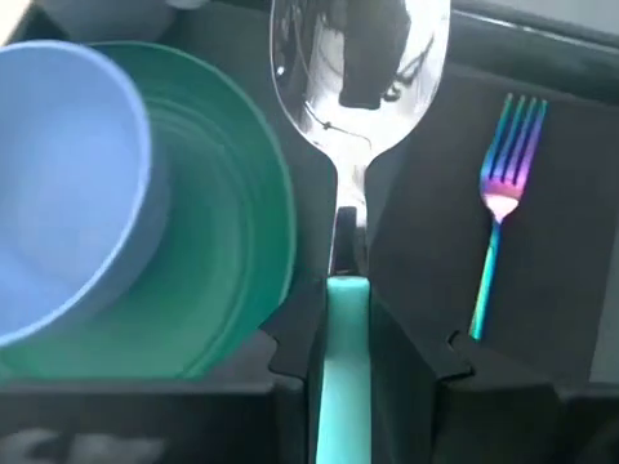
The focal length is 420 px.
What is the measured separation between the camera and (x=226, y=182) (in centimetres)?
26.0

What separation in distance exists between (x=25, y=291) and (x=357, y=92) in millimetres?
216

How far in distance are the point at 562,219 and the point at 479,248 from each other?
4.9 cm

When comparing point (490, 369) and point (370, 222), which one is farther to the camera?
point (370, 222)

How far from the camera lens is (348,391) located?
0.099 meters

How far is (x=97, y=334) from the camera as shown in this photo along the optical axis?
0.808ft

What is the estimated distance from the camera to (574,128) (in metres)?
0.248

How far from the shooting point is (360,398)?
0.099 meters

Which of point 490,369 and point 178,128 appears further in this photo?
point 178,128

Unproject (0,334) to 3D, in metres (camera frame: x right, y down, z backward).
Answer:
(-0.141, 0.047, -0.188)

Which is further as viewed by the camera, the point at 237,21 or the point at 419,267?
the point at 237,21

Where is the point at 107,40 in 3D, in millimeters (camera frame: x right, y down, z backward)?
(-132, -125, -269)

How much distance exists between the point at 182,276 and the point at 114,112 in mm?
102

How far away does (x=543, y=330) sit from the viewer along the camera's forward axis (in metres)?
0.218

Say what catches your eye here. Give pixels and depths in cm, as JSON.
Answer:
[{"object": "iridescent metal fork", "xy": [498, 208], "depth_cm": 23.5}, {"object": "black folded napkin", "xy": [566, 245], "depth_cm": 22.8}, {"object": "shiny metal spoon", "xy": [356, 76], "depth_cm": 11.3}]

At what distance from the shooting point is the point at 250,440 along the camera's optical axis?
0.037 meters

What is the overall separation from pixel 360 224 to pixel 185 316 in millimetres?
166

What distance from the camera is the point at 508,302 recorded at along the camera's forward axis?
0.225 meters
